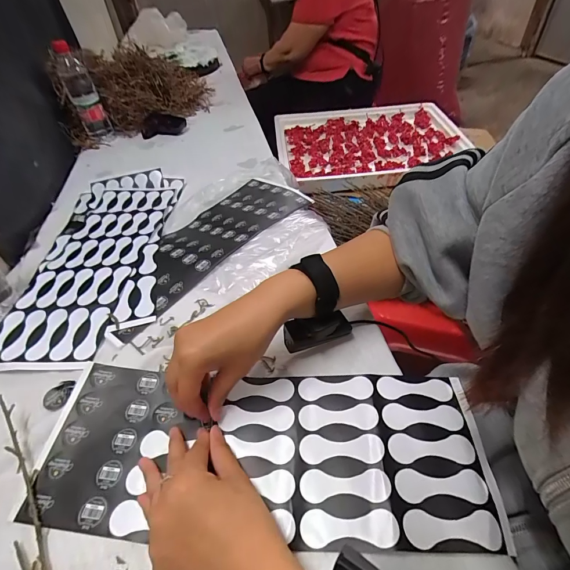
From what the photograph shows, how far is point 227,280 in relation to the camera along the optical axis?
1.478ft

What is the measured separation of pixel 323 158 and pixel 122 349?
881mm

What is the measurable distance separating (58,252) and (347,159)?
2.708 ft

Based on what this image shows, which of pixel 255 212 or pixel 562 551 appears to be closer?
pixel 562 551

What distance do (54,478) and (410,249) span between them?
0.395 meters

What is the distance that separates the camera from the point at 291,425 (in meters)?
0.318

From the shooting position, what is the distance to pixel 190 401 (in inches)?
11.56

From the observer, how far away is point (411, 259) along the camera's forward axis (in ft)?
1.094

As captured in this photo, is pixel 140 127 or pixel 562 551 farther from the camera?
pixel 140 127

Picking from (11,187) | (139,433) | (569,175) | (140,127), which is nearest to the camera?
(569,175)

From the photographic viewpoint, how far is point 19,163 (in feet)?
2.083

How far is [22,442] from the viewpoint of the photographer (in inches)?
12.91

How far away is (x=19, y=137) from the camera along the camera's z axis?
65.3 centimetres

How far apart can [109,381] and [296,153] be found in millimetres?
928

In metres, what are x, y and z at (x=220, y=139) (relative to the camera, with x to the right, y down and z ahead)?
(-0.168, -0.379, 0.867)

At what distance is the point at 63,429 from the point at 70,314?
0.515 ft

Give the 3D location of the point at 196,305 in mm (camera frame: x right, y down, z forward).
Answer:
(-115, 27, 432)

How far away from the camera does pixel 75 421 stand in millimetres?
333

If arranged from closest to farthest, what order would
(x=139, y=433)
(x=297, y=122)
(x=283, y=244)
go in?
(x=139, y=433) < (x=283, y=244) < (x=297, y=122)

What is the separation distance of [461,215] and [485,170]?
0.040 metres

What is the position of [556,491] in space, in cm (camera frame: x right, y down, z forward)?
(15.5, 11.7, 19.0)

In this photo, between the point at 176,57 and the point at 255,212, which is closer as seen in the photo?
the point at 255,212

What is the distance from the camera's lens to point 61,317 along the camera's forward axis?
42.9cm
